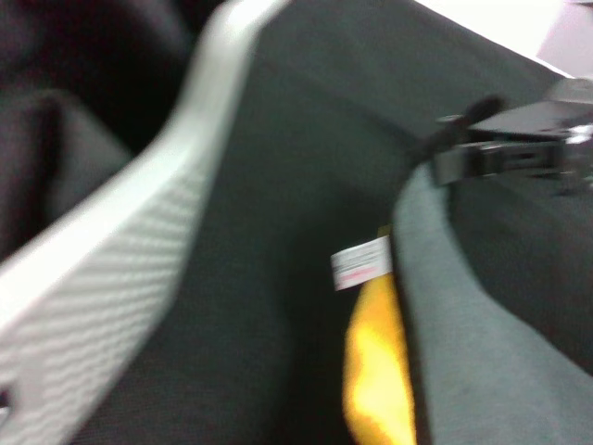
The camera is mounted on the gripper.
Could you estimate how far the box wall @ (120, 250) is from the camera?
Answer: ~18.1 centimeters
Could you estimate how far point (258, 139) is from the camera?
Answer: ~44.5 centimeters
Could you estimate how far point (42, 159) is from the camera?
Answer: ~15.0 centimeters
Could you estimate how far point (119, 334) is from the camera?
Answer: ~23.1 centimeters
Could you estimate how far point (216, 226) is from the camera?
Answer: ~37.3 centimeters
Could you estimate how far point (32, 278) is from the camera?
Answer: ~12.5 centimeters
